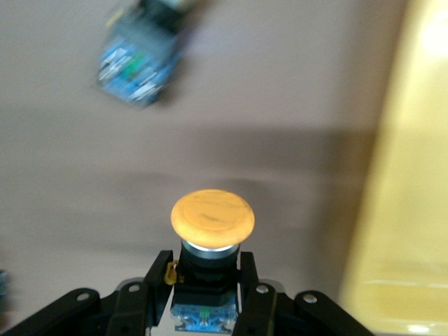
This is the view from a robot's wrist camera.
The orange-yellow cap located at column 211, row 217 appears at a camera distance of 120 mm.
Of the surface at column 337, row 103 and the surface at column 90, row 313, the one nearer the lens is the surface at column 90, row 313.
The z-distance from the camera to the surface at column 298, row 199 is 205 mm.
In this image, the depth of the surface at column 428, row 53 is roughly 172 mm.
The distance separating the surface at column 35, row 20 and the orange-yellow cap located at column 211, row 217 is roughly 172 mm.
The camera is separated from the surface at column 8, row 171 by 203 mm.
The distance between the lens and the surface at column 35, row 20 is 171 mm.
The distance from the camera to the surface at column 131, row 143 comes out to 195 mm.
